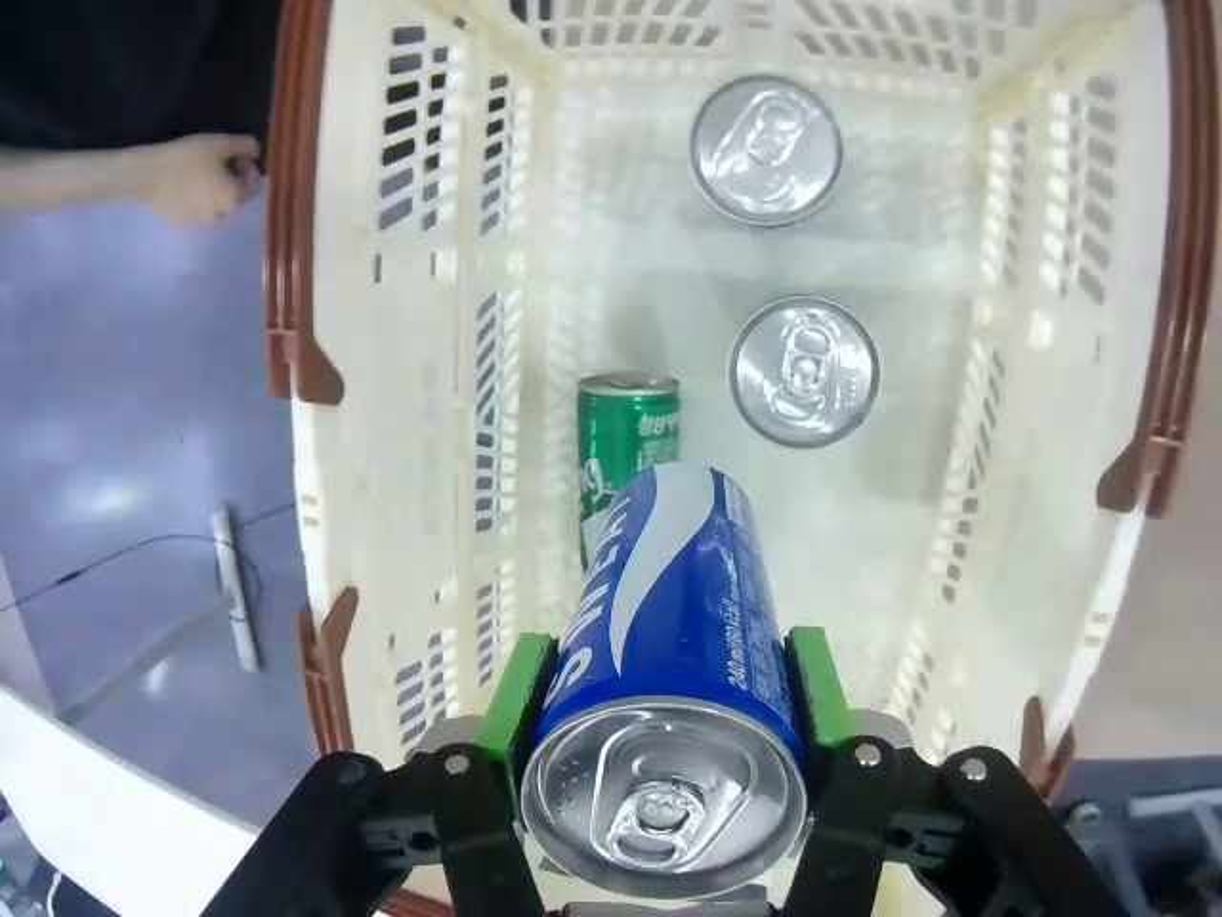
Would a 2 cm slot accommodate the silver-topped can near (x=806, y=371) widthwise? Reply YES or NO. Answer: NO
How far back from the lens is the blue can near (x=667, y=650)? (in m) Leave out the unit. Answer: 0.111
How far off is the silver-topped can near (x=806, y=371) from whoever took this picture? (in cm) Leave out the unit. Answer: 22.0
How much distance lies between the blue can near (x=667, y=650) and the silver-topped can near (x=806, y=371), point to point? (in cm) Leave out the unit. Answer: 13.7
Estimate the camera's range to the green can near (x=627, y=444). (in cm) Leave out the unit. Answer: 32.5
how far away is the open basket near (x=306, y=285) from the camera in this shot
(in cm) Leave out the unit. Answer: 18.0
